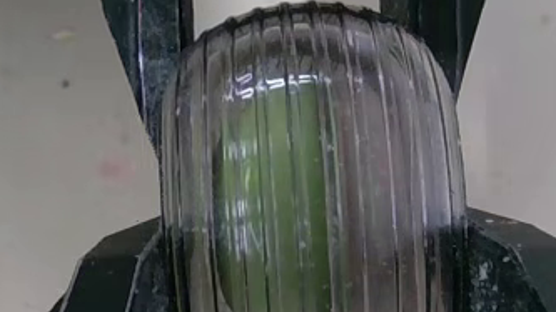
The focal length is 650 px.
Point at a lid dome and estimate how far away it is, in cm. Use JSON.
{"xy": [309, 281], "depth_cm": 8.4}
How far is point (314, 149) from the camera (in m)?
0.08
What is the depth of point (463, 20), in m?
0.11
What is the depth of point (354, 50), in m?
0.09
